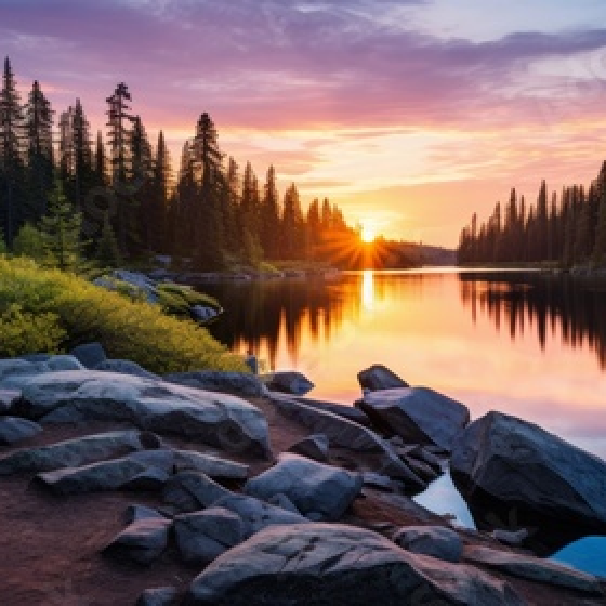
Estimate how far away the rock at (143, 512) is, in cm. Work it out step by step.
Edge pixels: (125, 520), (164, 515)
Physical span ≈ 33.2 cm
Span in pixels = √((164 − 125)² + (520 − 515)²) = 39 px
Focal length ≈ 610 px
Depth = focal length × physical span / span in pixels = 610 × 33.2 / 39 = 519.3 cm
